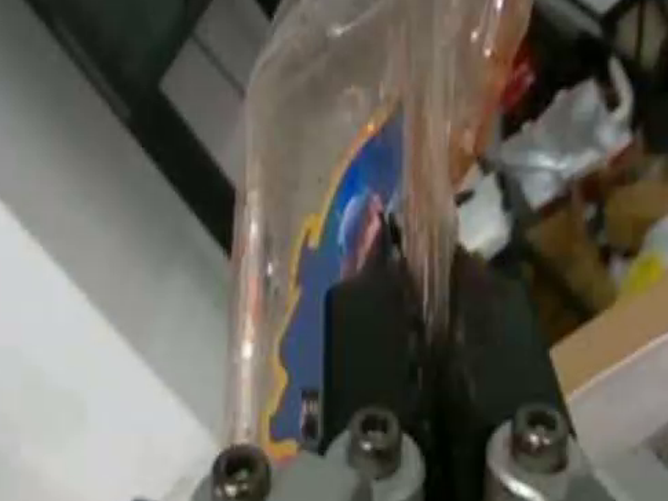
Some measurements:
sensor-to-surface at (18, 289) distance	73.7 cm
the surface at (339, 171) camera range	15.0 cm
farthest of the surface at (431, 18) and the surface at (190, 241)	the surface at (190, 241)
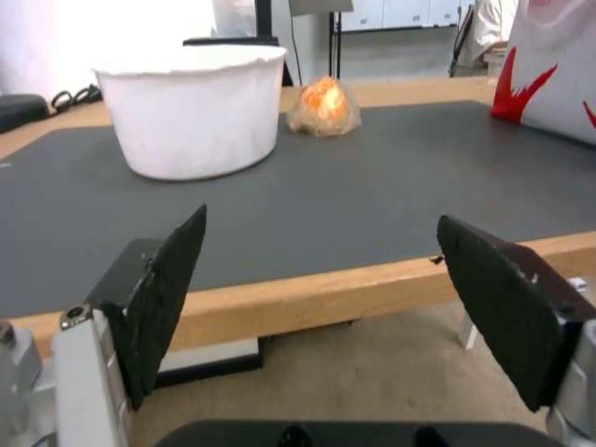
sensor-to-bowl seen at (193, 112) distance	29.1 cm
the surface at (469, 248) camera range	10.9 cm
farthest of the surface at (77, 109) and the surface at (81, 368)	the surface at (77, 109)
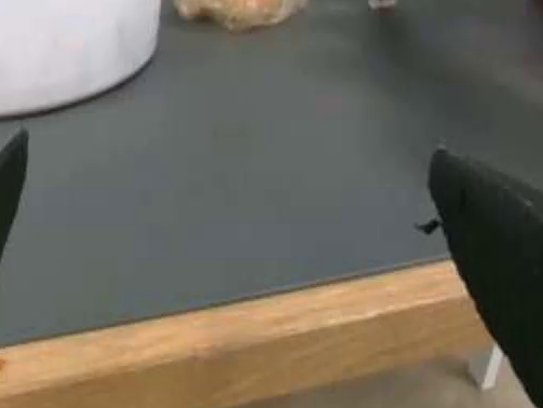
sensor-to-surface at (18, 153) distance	11.6 cm
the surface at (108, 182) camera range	24.4 cm
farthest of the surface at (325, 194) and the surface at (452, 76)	the surface at (452, 76)
